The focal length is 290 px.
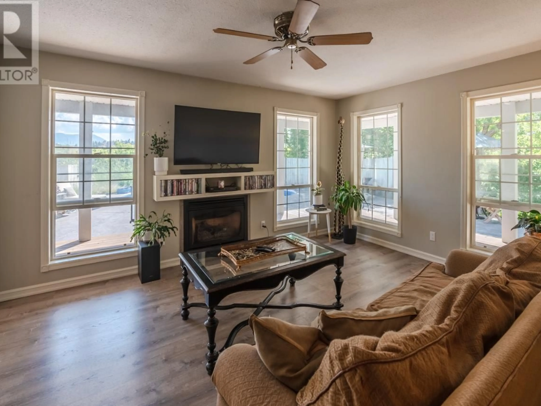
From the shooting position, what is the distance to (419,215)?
14.5 feet

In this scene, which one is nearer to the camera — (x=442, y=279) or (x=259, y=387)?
(x=259, y=387)

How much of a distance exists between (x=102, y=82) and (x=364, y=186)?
4.38 meters

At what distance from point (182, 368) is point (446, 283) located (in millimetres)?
1987

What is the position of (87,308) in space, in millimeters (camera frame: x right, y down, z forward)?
(-1836, 1055, 2914)

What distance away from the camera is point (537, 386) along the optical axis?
104 cm

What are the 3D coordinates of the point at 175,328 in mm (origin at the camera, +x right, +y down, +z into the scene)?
(-826, 1091, 2525)

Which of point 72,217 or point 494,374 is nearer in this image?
point 494,374

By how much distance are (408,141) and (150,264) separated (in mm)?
4097

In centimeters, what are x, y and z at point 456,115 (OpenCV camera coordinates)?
(249, -117, 384)

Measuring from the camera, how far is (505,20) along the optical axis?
98.4 inches

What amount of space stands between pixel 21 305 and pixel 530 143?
585 centimetres

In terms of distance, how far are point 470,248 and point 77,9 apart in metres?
5.01

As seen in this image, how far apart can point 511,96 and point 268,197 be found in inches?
137

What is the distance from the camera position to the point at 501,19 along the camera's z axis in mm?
2479

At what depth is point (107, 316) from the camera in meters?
2.75

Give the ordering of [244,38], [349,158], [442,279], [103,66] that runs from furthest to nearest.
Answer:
[349,158] → [103,66] → [244,38] → [442,279]

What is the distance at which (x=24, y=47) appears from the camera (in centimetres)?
306

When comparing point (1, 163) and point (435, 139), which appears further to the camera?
point (435, 139)

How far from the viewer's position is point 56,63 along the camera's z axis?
322 centimetres

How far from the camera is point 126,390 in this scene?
185 centimetres

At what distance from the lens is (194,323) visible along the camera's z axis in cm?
261

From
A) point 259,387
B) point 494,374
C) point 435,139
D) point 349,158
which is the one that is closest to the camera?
point 494,374
